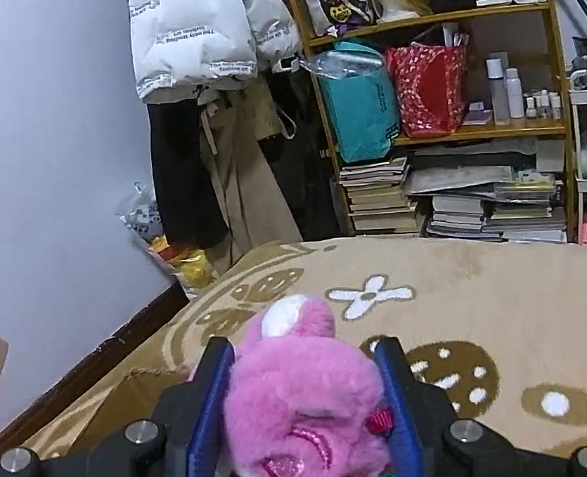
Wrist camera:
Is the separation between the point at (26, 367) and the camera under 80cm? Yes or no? no
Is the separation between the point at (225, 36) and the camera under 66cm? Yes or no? no
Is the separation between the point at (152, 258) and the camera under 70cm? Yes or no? no
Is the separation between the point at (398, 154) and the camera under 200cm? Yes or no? yes
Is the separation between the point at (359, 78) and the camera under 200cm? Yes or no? yes
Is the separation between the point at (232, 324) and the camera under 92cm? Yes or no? yes
